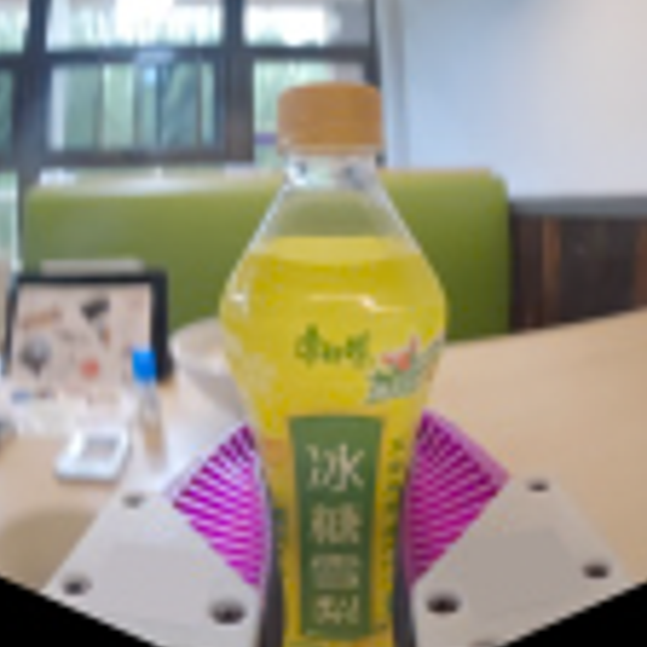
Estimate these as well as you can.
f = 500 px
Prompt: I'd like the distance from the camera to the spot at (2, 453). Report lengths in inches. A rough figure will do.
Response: 17 inches

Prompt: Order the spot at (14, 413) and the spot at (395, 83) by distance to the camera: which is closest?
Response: the spot at (14, 413)

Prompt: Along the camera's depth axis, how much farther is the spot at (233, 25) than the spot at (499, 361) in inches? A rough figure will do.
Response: 82 inches

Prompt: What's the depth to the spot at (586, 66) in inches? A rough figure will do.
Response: 48 inches

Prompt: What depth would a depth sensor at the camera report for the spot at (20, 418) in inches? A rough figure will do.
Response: 20 inches

